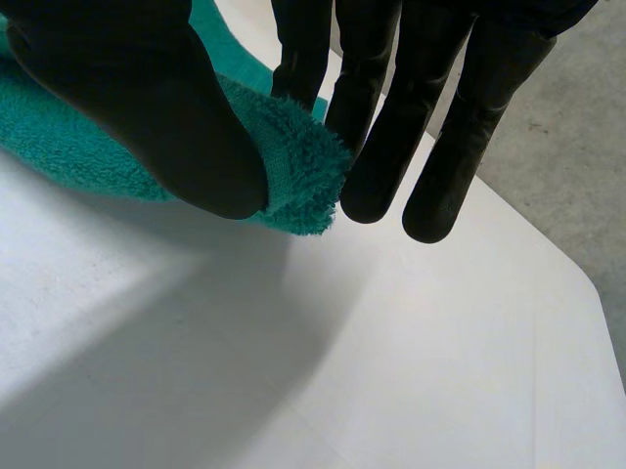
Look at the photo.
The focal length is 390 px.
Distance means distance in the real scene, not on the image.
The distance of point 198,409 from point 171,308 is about 49 millimetres.
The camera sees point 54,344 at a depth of 150 millimetres.
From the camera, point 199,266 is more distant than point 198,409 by 46 millimetres.
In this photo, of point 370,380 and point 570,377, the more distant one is point 570,377.
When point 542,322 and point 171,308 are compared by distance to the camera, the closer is point 171,308.
